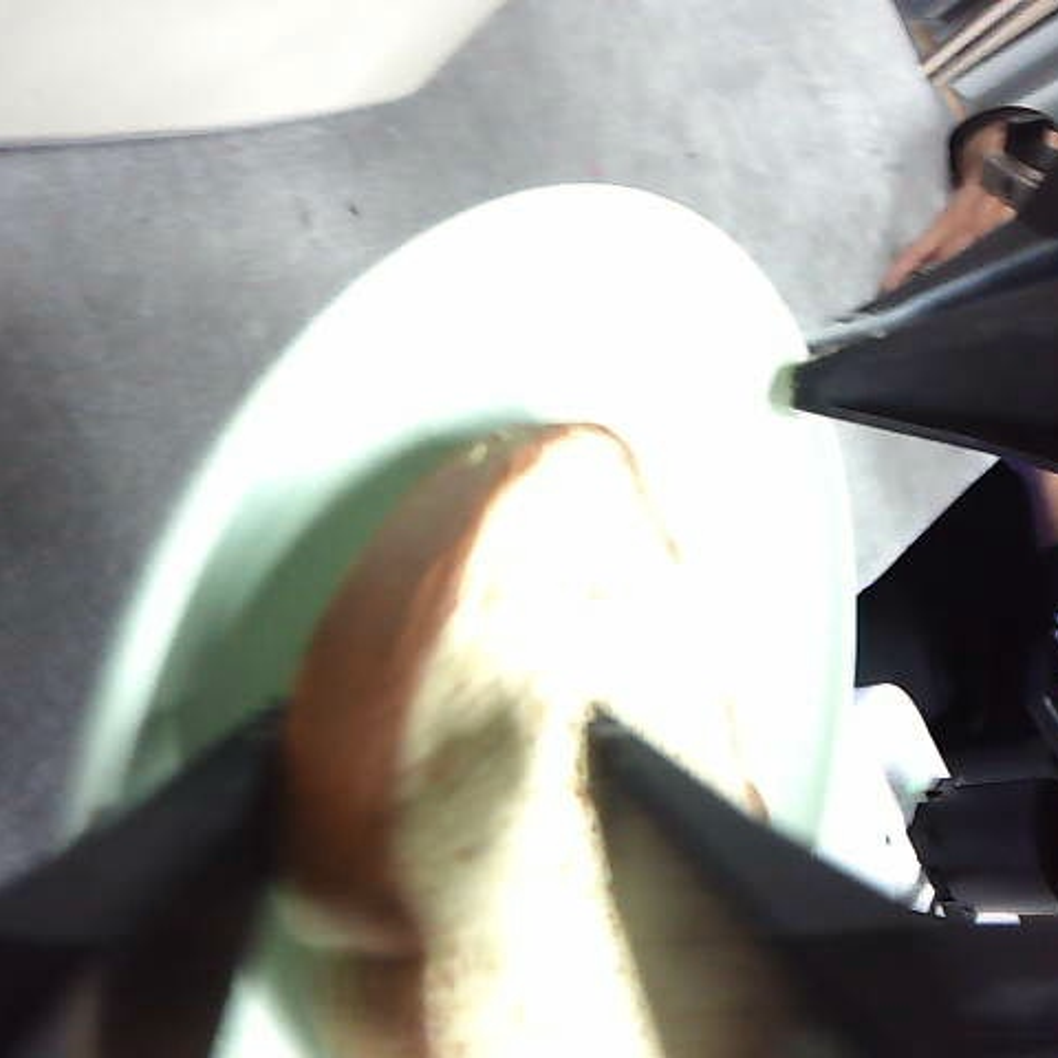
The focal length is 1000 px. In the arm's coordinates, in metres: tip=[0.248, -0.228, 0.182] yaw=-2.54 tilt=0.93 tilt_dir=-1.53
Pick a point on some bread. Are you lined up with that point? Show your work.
Bread: at (530, 640)
Going straight down, the gripper lands at: (433, 732)
Error right in the picture ≈ 0.004 m
Error up in the picture ≈ 0.009 m
Picture right, in the arm's axes = (cos(yaw), sin(yaw)) = (cos(-2.54), sin(-2.54)) = (-0.824, -0.566)
Picture up, in the arm's axes = (-sin(yaw), cos(yaw)) = (0.566, -0.824)
Move = error right × picture right + error up × picture up = 0.004 × (-0.824, -0.566) + 0.009 × (0.566, -0.824) = (0.002, -0.010) m
Goal = tip + move = (0.248, -0.228) + (0.002, -0.010) = (0.250, -0.238) m
Distance to move = √(0.002² + (-0.010)²) = 0.010 m
Lined up (within 0.02 m)? 0.010 < 0.02, so yes
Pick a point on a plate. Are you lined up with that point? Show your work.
Plate: at (596, 309)
Going straight down, the gripper lands at: (433, 732)
Error right in the picture ≈ 0.031 m
Error up in the picture ≈ 0.076 m
Picture right, in the arm's axes = (cos(yaw), sin(yaw)) = (cos(-2.54), sin(-2.54)) = (-0.824, -0.566)
Picture up, in the arm's axes = (-sin(yaw), cos(yaw)) = (0.566, -0.824)
Move = error right × picture right + error up × picture up = 0.031 × (-0.824, -0.566) + 0.076 × (0.566, -0.824) = (0.017, -0.080) m
Goal = tip + move = (0.248, -0.228) + (0.017, -0.080) = (0.265, -0.308) m
Distance to move = √(0.017² + (-0.080)²) = 0.082 m
Lined up (within 0.02 m)? 0.082 ≥ 0.02, so no
